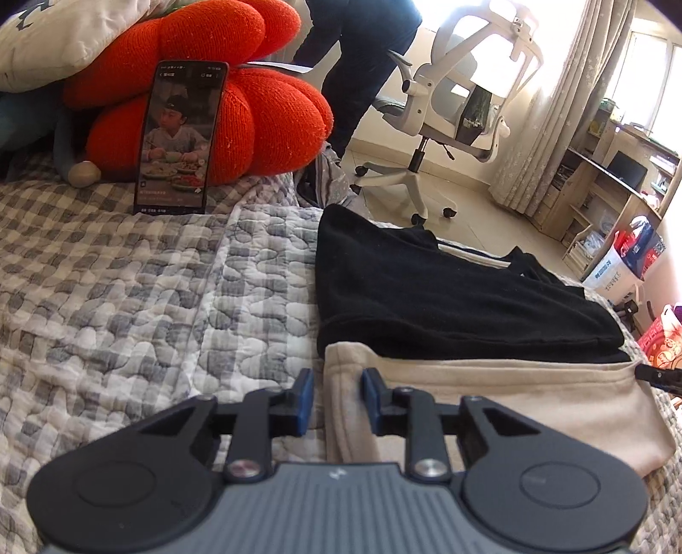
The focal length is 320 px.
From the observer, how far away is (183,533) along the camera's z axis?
0.039 m

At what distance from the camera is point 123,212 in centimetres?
26.1

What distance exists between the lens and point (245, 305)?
0.206m

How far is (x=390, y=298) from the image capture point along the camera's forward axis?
22.2 centimetres

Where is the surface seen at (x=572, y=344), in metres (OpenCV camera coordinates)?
(0.229, 0.043, 0.246)

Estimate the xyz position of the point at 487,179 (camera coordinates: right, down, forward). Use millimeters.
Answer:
(1165, -933, 2140)

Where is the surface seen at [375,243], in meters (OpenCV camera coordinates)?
(0.034, -0.049, 0.271)

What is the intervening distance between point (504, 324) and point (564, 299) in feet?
0.490

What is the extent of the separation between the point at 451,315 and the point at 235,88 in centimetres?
32.6

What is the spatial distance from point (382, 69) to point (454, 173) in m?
1.183

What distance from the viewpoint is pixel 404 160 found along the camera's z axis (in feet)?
6.712

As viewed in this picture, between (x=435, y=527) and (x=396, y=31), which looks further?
(x=396, y=31)

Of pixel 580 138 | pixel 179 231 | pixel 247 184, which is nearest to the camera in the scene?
pixel 179 231

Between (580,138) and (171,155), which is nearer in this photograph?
(171,155)

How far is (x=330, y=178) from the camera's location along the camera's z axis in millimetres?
653

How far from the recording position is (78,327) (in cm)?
16.0

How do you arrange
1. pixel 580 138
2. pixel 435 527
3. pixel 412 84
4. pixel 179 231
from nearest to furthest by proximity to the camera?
pixel 435 527 < pixel 179 231 < pixel 412 84 < pixel 580 138

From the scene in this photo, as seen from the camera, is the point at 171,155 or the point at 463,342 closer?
the point at 463,342

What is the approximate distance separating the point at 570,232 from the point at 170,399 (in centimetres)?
269.4

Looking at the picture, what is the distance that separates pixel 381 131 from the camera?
6.350ft

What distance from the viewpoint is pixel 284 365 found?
0.178 m

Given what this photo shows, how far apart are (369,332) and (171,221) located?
7.94 inches

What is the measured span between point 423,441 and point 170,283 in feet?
0.675
